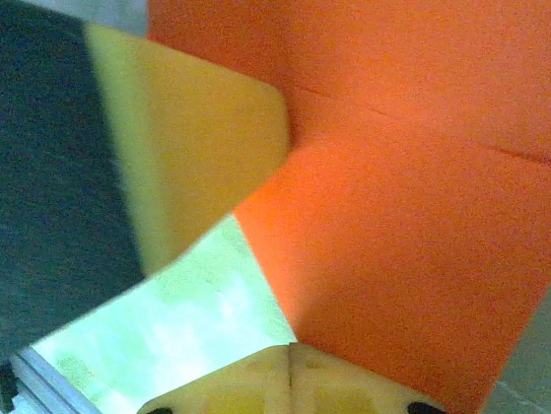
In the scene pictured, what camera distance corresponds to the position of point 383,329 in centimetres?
8.1

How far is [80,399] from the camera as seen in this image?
0.690 ft

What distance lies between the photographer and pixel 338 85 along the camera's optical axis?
7.2 centimetres

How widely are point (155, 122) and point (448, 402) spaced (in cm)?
7.7

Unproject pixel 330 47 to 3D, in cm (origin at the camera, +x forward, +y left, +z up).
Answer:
(7.1, -1.0, 3.0)

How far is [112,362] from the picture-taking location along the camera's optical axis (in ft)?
0.556

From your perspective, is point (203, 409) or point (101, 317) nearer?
point (203, 409)

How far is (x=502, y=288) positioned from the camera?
6.5 cm

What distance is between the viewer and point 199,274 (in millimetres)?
114

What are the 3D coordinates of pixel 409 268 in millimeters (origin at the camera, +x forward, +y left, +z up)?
(74, -26, -12)

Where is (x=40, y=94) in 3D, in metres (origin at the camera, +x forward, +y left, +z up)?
(0.048, 0.029, 0.014)

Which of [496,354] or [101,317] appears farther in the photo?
[101,317]

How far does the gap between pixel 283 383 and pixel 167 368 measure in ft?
0.287

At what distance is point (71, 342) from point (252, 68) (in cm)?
17.5

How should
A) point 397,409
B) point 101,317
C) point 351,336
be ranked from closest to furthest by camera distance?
point 397,409 → point 351,336 → point 101,317

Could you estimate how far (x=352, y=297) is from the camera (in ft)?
0.274

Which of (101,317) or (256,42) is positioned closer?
(256,42)

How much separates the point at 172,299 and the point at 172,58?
9.1cm

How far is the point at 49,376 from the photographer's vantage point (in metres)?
0.230

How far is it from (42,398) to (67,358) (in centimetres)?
8.4

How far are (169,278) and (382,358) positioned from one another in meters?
0.072

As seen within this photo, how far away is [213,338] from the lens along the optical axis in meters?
0.120

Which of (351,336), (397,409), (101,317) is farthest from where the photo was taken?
(101,317)
